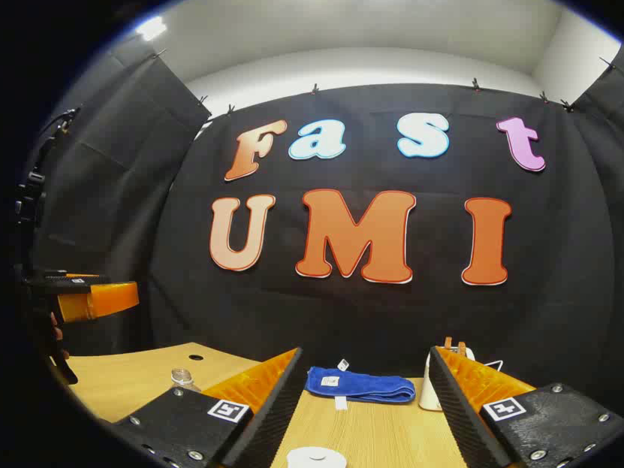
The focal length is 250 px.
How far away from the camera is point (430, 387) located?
40.1 cm

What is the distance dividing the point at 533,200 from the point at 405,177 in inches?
18.22

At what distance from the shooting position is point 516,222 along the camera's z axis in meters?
0.539

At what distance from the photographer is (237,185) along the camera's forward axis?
96.6 cm

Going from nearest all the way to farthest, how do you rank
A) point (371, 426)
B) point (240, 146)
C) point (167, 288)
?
point (371, 426) < point (167, 288) < point (240, 146)

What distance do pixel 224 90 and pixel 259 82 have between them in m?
0.332

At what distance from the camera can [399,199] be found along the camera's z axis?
0.705 metres

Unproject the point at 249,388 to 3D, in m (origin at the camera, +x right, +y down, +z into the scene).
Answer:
(-0.036, 0.083, 0.091)

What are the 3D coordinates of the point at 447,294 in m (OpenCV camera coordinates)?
(0.392, 0.204, 0.597)

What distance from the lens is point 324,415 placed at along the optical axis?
1.405 feet

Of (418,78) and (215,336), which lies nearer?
(215,336)

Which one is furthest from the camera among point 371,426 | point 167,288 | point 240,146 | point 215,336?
point 240,146

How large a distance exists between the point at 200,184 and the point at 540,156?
4.842 ft

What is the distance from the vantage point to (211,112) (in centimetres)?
148.4

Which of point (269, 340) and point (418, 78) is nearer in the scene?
point (269, 340)

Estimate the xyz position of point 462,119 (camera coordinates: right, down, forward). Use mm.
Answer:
(590, -570, 750)

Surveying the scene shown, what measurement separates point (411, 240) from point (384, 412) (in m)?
0.569

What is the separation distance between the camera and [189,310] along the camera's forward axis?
0.875 m

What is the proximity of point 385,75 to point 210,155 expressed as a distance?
3.612 ft

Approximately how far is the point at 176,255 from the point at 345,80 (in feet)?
4.569

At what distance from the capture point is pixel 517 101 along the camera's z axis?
67.2 centimetres

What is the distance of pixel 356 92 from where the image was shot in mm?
1001
